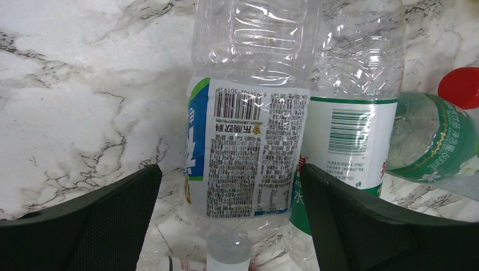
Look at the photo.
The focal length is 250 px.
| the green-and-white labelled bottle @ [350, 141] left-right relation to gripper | Right |
